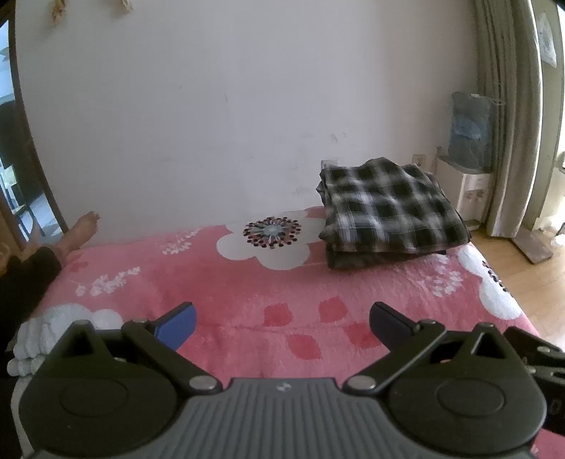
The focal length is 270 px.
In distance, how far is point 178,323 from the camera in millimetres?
112

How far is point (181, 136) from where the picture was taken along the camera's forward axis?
121.1 centimetres

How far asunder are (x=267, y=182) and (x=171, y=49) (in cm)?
87.0

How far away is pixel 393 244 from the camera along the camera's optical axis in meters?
0.425

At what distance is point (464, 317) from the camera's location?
1.109 ft

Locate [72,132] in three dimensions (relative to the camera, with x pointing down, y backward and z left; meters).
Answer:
(-0.590, -1.106, 1.226)

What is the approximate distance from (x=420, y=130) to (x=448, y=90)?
303 mm

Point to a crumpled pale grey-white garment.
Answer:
[35, 340]

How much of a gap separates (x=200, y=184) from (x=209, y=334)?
1100 mm

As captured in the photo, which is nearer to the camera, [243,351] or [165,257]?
[243,351]

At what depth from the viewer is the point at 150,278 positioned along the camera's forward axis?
519mm

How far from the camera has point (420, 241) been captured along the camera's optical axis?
16.65 inches

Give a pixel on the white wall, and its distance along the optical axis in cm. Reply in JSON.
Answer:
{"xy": [227, 121], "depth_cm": 119.7}

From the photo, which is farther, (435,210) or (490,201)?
(490,201)

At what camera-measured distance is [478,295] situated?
1.187 feet

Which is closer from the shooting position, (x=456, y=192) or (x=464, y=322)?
(x=464, y=322)

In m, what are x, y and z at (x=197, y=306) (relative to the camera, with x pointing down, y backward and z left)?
(0.139, -0.448, 0.155)

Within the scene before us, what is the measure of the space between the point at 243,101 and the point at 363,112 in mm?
593

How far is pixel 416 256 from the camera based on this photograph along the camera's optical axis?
460mm
